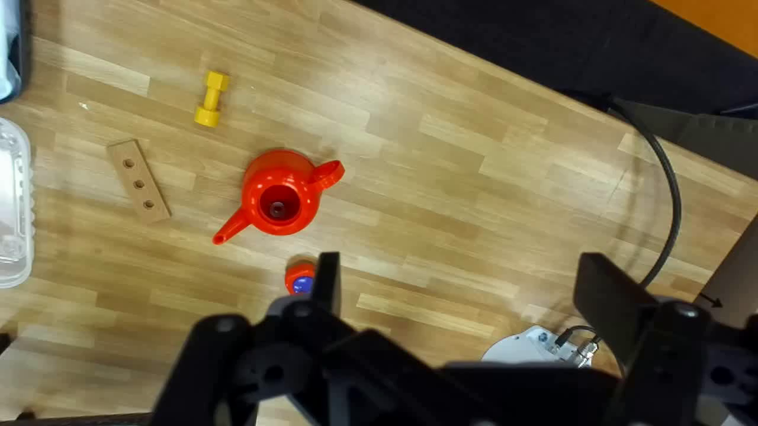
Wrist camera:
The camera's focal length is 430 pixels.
What is the real-world size of the three-holed wooden bar @ (x=135, y=173) at its longest? Roughly is fine. Don't use digits.
twelve centimetres
Could a parallel gripper set to 9 centimetres close around the three-holed wooden bar @ (x=135, y=173)? (Y/N)
Y
Tell me the distance between the red toy teapot @ (x=280, y=174) and the three-holed wooden bar @ (x=135, y=173). Roughly is fine. Don't use digits.
twenty-one centimetres
the counter @ (x=445, y=194) vs the yellow toy bolt @ (x=211, y=97), which is further away
the counter
